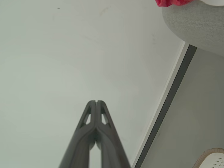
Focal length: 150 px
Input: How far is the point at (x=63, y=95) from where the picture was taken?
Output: 0.69m
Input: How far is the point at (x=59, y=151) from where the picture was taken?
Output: 0.83m
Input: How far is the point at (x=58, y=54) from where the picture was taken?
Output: 0.61m
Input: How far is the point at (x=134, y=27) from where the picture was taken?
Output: 0.62m
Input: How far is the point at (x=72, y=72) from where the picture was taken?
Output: 0.65m
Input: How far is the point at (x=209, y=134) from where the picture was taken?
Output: 0.57m
